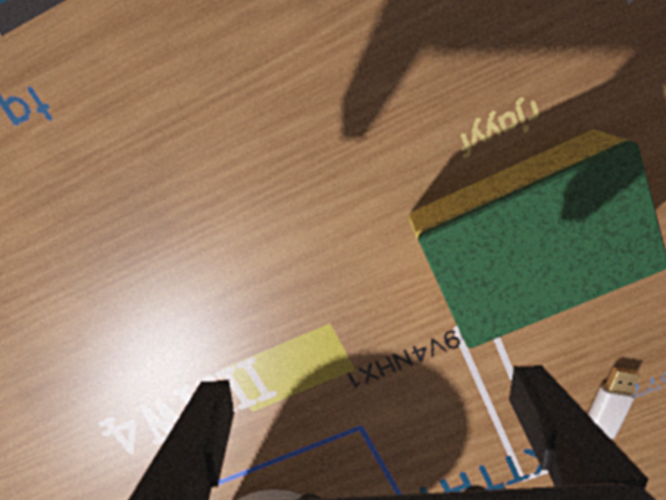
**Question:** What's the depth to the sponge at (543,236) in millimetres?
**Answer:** 193 millimeters

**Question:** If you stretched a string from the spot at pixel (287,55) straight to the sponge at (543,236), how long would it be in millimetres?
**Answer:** 121 millimeters

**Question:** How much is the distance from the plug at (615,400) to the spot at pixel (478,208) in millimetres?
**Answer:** 137 millimeters

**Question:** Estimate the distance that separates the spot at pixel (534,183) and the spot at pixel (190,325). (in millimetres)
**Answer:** 165 millimeters

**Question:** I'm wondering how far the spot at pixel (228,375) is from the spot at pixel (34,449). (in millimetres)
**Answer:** 114 millimeters

